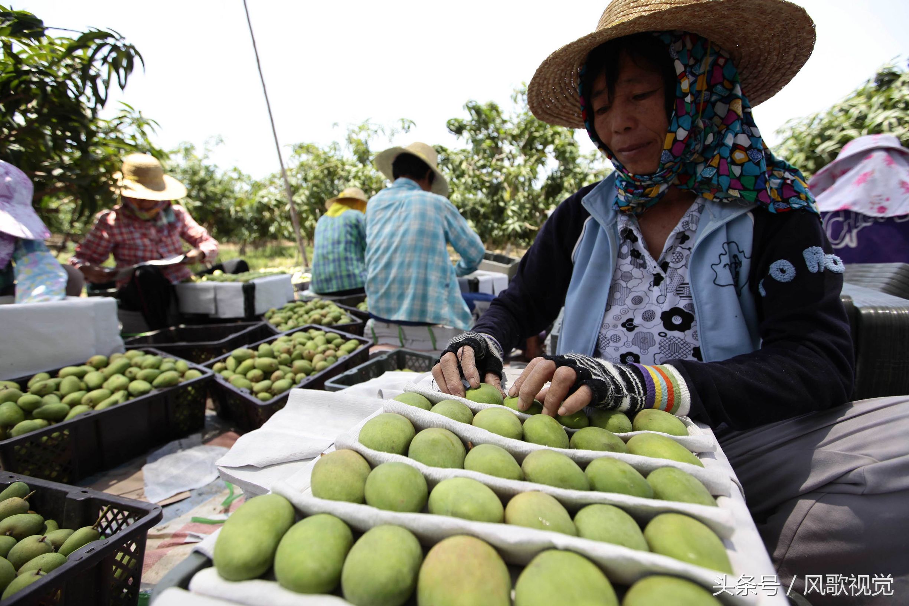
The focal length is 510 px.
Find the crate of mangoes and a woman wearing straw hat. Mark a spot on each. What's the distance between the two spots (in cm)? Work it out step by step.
Crate of mangoes: pixel (280, 370), depth: about 142.7 cm
Woman wearing straw hat: pixel (415, 252), depth: about 182.0 cm
Offset in the image plane: about 50.6 cm
Depth offset = 182.0 - 142.7 = 39.3 cm
Total distance = sqrt(offset in the image plane^2 + depth offset^2) = sqrt(50.6^2 + 39.3^2) = 64.1 cm
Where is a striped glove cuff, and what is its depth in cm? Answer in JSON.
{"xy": [630, 385], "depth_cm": 67.4}
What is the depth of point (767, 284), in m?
0.78
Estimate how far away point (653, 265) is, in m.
0.89
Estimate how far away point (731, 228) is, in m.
0.82
